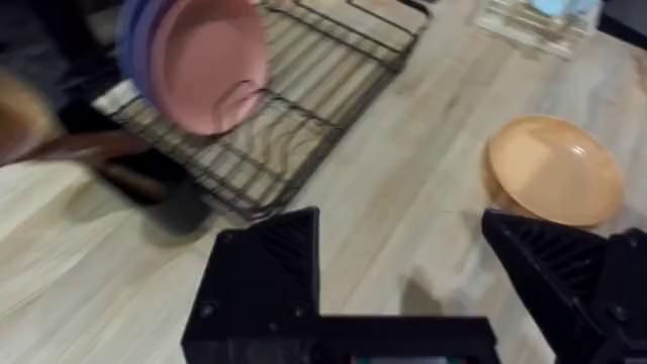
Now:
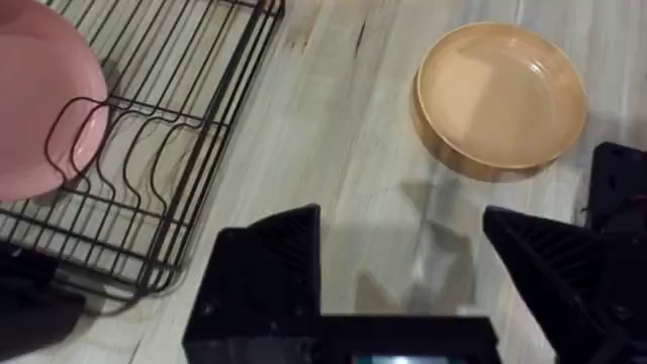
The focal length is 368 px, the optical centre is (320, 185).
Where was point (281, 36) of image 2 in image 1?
[394, 86]
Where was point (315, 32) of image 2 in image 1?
[419, 90]
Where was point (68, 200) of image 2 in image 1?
[210, 148]
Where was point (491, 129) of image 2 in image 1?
[542, 194]
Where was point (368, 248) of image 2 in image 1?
[425, 249]
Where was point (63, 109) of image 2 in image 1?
[235, 84]
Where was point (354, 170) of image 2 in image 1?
[427, 190]
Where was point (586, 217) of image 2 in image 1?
hidden
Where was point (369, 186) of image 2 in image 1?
[436, 205]
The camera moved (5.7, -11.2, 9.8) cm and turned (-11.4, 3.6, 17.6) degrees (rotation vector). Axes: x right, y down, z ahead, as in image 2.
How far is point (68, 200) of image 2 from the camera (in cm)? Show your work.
Match in image 1: (210, 148)
Lens distortion: small
With the camera's turn undone = (210, 148) rotated by (11.4, -3.6, -17.6) degrees = (163, 112)
Shift in x = 163 − 68 = 95 px
Pixels from centre = 163 − 320 = -157 px
Depth = (focal length × move right − pixels from centre × move ahead) ÷ shift = (368 × 5.7 − (-157) × 9.8) ÷ 95 = (2097.6 − (-1538.6)) ÷ 95 = 3636.2 ÷ 95 = 38.3 cm
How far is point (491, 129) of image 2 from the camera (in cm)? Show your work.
Match in image 1: (542, 194)
Lens distortion: small
With the camera's turn undone = (542, 194) rotated by (11.4, -3.6, -17.6) degrees = (500, 58)
Shift in y = 58 − 129 = -71 px
Pixels from centre = 58 − 185 = -127 px
Depth = (focal length × move down − pixels from centre × move ahead) ÷ shift = (368 × (-11.2) − (-127) × 9.8) ÷ (-71) = (-4121.6 − (-1244.6)) ÷ (-71) = -2877 ÷ (-71) = 40.5 cm
